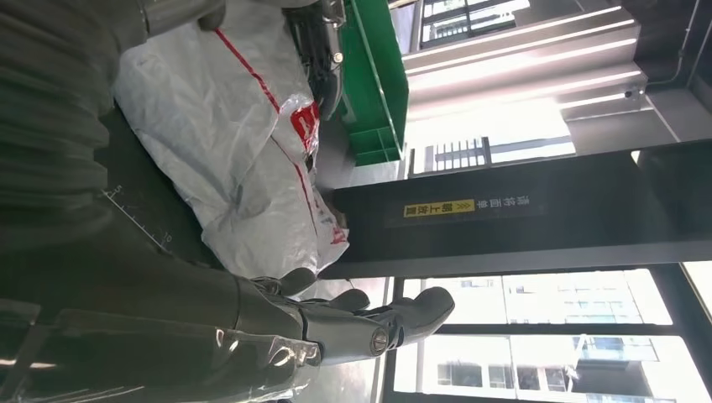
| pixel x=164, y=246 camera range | 24 cm. |
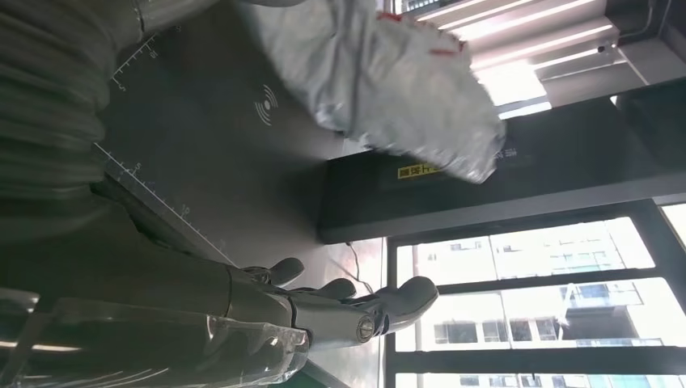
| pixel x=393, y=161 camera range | 46 cm. |
